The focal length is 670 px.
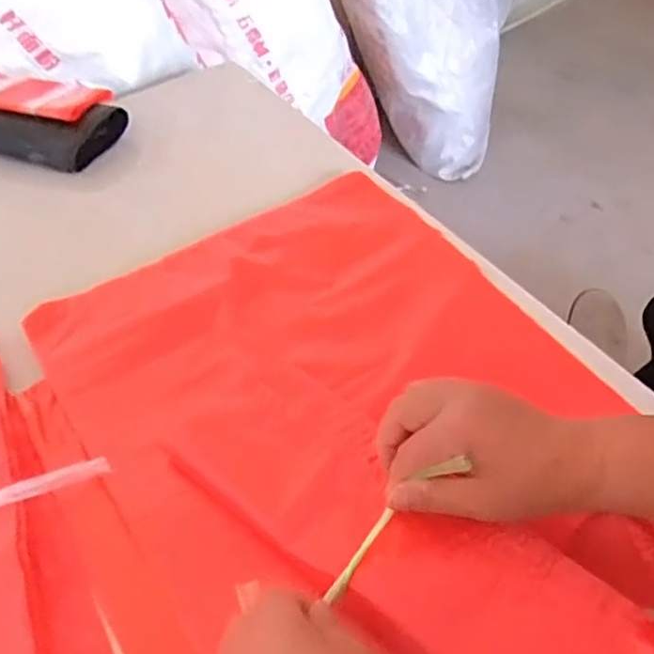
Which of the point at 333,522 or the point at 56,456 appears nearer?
the point at 333,522

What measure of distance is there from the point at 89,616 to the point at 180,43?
0.74 meters

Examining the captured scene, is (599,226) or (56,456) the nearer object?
(56,456)

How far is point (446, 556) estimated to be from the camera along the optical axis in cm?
39.5

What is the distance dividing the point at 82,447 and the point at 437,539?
269mm

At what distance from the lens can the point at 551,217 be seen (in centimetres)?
131.2

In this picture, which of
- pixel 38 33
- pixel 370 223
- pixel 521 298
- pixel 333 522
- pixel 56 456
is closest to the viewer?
pixel 333 522

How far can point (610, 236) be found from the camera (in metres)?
1.28

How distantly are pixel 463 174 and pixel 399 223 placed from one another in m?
0.76

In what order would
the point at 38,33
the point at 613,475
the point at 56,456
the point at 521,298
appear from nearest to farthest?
the point at 613,475 → the point at 56,456 → the point at 521,298 → the point at 38,33

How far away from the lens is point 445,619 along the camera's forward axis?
0.38m

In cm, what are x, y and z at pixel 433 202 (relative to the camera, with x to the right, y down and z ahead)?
(22.3, -25.2, 135.8)

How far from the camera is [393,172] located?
135.0 cm

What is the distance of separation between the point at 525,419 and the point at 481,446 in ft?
0.10

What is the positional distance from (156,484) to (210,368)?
3.95 inches

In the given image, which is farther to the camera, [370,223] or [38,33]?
[38,33]

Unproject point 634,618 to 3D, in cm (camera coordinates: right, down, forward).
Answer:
(17.7, 16.8, 36.2)

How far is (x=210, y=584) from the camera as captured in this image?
44.1cm

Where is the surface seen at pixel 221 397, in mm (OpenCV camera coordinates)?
(-80, 55, 524)

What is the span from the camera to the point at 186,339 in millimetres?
555

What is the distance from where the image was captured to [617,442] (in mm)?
358

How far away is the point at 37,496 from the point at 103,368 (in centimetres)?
11.4

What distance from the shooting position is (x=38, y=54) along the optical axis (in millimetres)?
810
